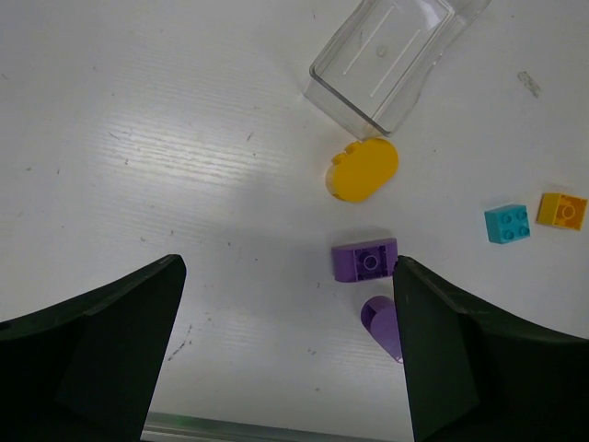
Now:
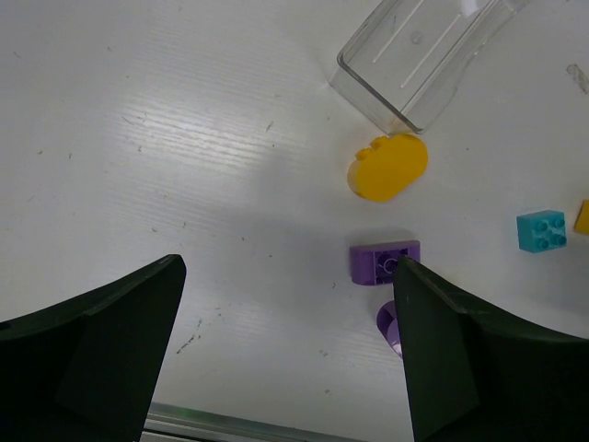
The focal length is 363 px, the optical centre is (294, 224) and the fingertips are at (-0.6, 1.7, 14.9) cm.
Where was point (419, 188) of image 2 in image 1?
[392, 188]
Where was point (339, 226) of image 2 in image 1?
[320, 227]
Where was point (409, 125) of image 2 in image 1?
[379, 130]
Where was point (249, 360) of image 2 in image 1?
[241, 363]
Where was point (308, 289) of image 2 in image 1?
[294, 290]
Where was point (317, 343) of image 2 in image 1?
[305, 343]
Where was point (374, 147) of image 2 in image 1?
[348, 152]
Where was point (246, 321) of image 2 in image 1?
[235, 325]
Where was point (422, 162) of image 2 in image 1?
[394, 164]
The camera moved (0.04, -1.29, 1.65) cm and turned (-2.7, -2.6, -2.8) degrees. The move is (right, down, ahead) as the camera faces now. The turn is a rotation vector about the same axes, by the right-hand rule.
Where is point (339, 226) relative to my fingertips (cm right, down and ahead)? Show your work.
Match in image 1: (320, 227)
Lens distortion: small
Without the rotation = (320, 227) rotated by (2.7, 2.6, 2.8) degrees = (337, 212)
Shift in y = 212 - 226 = -14 px
Pixels from centre = 212 - 224 = -12 px
Depth = (focal length * move down - pixels from centre * move ahead) / shift = (363 * (-1.29) - (-12) * 1.65) / (-14) = (-468.27 - (-19.8)) / (-14) = -448.47 / (-14) = 32.0 cm
Right of the camera = (x - centre x) * depth / focal length = (339 - 294) * 32.0 / 363 = 4.0 cm
Down from the camera = (y - centre y) * depth / focal length = (226 - 224) * 32.0 / 363 = 0.2 cm
From the fingertips = (right, down, depth) - fingertips = (4.0, 0.2, 32.0) - (-0.6, 1.7, 14.9) = (4.6, -1.5, 17.1) cm
Would the fingertips close on that exact spot? no
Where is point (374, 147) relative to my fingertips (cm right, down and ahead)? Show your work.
Match in image 1: (348, 152)
Lens distortion: small, but the parallax is too slight for a reliable depth
Estimated depth ~ 29.8 cm
Right of the camera = (x - centre x) * depth / focal length = (374 - 294) * 29.8 / 363 = 6.6 cm
Down from the camera = (y - centre y) * depth / focal length = (147 - 224) * 29.8 / 363 = -6.3 cm
From the fingertips = (right, down, depth) - fingertips = (6.6, -6.3, 29.8) - (-0.6, 1.7, 14.9) = (7.2, -8.0, 14.9) cm
Would the fingertips close on that exact spot? no
